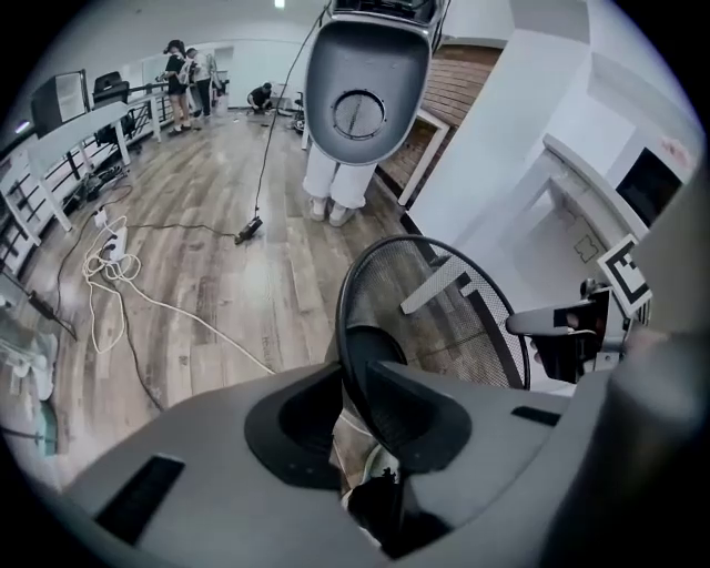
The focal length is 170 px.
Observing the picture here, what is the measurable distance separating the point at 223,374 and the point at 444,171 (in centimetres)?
134.4

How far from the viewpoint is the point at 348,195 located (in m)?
0.761

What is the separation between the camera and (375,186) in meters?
1.445

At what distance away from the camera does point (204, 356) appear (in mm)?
400

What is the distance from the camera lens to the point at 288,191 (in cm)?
100.8

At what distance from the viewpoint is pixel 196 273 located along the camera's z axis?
1.742 feet

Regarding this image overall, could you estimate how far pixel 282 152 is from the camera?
1.413 m

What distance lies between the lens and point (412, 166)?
1.222 m

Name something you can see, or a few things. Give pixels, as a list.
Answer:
- wastebasket [444, 322]

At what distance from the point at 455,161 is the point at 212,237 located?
1289 millimetres

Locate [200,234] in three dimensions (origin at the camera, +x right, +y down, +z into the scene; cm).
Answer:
(-73.2, -22.5, 62.7)

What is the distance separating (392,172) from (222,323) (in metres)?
1.755

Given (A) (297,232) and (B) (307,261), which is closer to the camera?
(B) (307,261)

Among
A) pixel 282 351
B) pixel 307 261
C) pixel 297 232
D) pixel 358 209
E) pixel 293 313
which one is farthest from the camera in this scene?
pixel 358 209

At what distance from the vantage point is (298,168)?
4.136 ft

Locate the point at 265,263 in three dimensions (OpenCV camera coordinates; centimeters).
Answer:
(-36.6, -7.6, 65.9)

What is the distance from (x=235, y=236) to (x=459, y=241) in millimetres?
1130

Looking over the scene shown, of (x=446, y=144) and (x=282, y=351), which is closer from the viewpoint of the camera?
(x=282, y=351)
